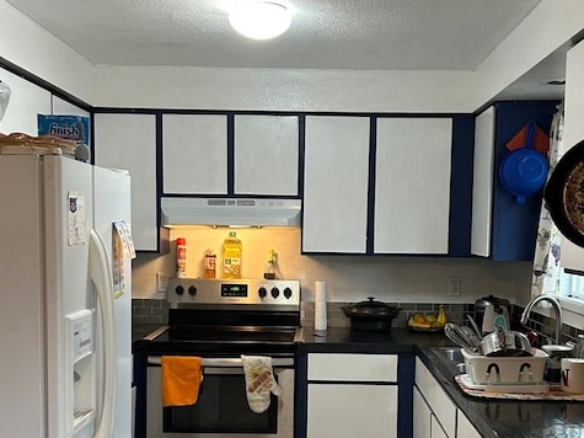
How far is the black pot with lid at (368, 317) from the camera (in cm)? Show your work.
Edges: (343, 310), (400, 310)
True size ≈ 31.8 cm
Size in pixels = 400 − 343 = 57 px
Focal length ≈ 740 px
Distance from the camera = focal length × true size / size in pixels = 740 × 31.8 / 57 = 412.8 cm
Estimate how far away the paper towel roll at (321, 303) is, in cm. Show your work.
Edges: (320, 281), (320, 333)
True size ≈ 30.5 cm
Size in pixels = 333 − 281 = 52 px
Distance from the camera = focal length × true size / size in pixels = 740 × 30.5 / 52 = 434.0 cm
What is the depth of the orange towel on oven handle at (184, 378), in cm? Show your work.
Edges: (180, 356), (180, 407)
True size ≈ 25.8 cm
Size in pixels = 407 − 356 = 51 px
Distance from the camera = focal length × true size / size in pixels = 740 × 25.8 / 51 = 374.4 cm
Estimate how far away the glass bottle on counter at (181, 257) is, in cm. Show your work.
Edges: (180, 237), (181, 277)
True size ≈ 24.0 cm
Size in pixels = √((181 − 180)² + (277 − 237)²) = 40 px
Distance from the camera = focal length × true size / size in pixels = 740 × 24.0 / 40 = 444.0 cm
